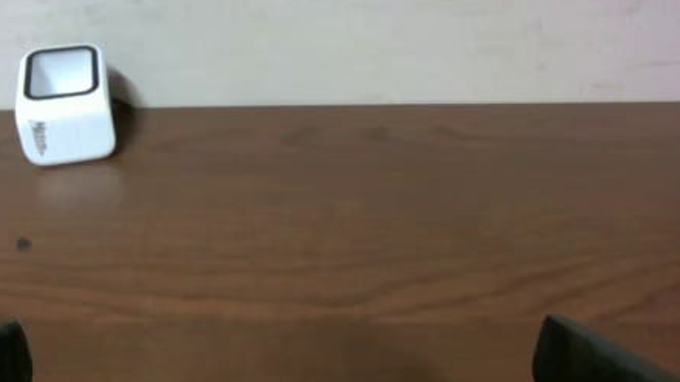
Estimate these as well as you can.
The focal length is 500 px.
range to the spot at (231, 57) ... 57.5 centimeters
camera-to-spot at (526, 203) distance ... 44.8 centimeters
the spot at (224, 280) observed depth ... 34.7 centimeters
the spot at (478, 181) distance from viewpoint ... 47.5 centimeters
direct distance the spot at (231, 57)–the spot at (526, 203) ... 35.3 centimeters
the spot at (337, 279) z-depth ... 35.4 centimeters
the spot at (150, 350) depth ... 29.3 centimeters
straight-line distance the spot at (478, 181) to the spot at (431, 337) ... 20.0 centimeters
